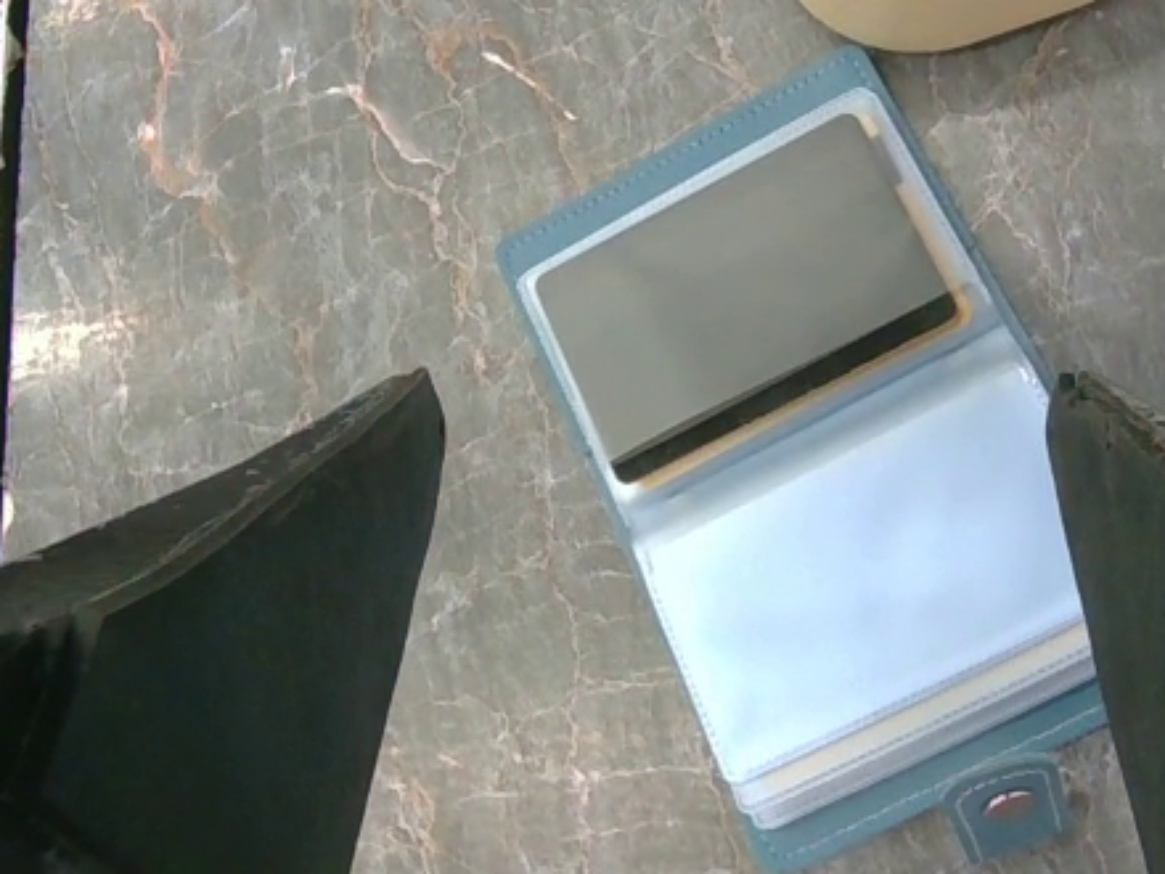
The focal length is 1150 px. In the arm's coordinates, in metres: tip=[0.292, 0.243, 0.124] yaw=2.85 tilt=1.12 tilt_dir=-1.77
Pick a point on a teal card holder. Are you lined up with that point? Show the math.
Teal card holder: pixel (883, 568)
Spot straight below the gripper: (836, 451)
Offset right in the image ≈ 0.010 m
Offset up in the image ≈ -0.024 m
Image right, in the arm's axes = (cos(yaw), sin(yaw)) = (cos(2.85), sin(2.85)) = (-0.958, 0.287)
Image up, in the arm's axes = (-sin(yaw), cos(yaw)) = (-0.287, -0.958)
Move = offset right · image right + offset up · image up = 0.010 · (-0.958, 0.287) + (-0.024) · (-0.287, -0.958) = (-0.003, 0.026) m
Target = tip + move = (0.292, 0.243) + (-0.003, 0.026) = (0.289, 0.269) m
Length of the move = √((-0.003)² + 0.026²) = 0.026 m
Lined up (within 0.02 m)? 0.026 ≥ 0.02, so no
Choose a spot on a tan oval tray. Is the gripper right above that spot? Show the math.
Tan oval tray: pixel (975, 9)
Spot straight below the gripper: (836, 451)
Offset right in the image ≈ 0.034 m
Offset up in the image ≈ 0.097 m
Image right, in the arm's axes = (cos(yaw), sin(yaw)) = (cos(2.85), sin(2.85)) = (-0.958, 0.287)
Image up, in the arm's axes = (-sin(yaw), cos(yaw)) = (-0.287, -0.958)
Move = offset right · image right + offset up · image up = 0.034 · (-0.958, 0.287) + 0.097 · (-0.287, -0.958) = (-0.060, -0.083) m
Target = tip + move = (0.292, 0.243) + (-0.060, -0.083) = (0.232, 0.160) m
Length of the move = √((-0.060)² + (-0.083)²) = 0.102 m
Lined up (within 0.02 m)? 0.102 ≥ 0.02, so no
